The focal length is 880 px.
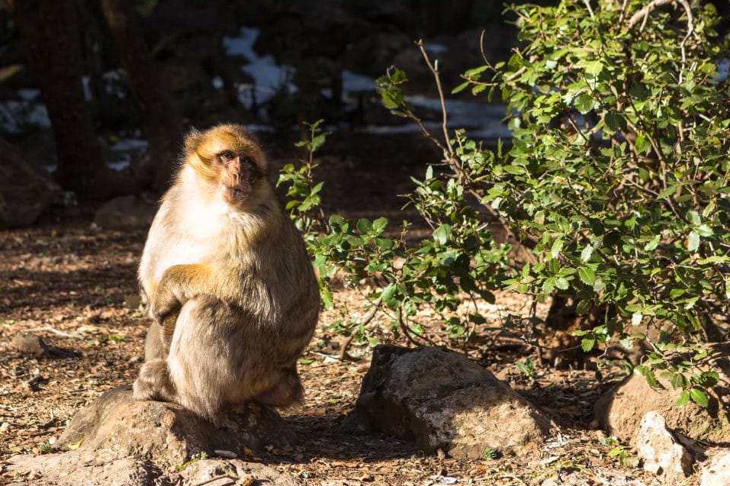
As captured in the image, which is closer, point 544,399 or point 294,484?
point 294,484

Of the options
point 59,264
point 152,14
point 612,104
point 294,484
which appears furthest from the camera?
point 152,14

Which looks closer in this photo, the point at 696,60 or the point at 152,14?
the point at 696,60

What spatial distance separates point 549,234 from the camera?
408cm

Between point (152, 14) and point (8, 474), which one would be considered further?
point (152, 14)

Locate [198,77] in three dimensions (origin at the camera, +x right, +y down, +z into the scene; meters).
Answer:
(-3.00, -2.99, 15.88)

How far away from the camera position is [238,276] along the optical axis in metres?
3.87

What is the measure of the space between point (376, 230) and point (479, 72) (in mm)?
1010

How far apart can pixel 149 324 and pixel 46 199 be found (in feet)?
12.6

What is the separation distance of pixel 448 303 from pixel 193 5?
1668 cm

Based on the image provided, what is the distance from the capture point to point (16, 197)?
9351 millimetres

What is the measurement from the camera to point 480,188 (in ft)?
17.2

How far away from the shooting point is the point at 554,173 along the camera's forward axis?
4643 mm

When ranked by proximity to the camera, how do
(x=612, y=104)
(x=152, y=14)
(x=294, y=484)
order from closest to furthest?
(x=294, y=484), (x=612, y=104), (x=152, y=14)

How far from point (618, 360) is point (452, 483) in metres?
1.42

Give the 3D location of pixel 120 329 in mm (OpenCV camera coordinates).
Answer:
(-1754, 625, 6324)

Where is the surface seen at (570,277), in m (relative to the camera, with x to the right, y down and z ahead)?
(0.95, 0.16, 4.07)

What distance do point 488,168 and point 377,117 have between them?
11.3 m

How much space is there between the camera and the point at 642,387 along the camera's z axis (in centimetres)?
438

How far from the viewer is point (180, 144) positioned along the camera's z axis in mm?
5010

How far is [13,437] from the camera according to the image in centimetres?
430

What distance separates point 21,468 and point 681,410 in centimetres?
307

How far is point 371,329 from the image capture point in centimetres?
582
